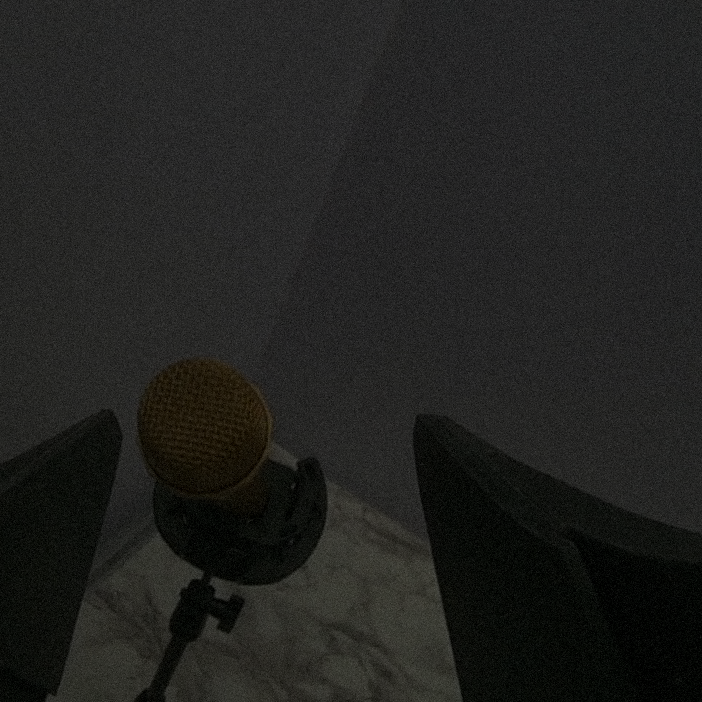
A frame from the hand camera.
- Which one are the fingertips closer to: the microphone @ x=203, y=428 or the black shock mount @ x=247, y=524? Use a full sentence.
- Considering the microphone @ x=203, y=428 and the black shock mount @ x=247, y=524, the one nearest the gripper tips turns out to be the microphone.
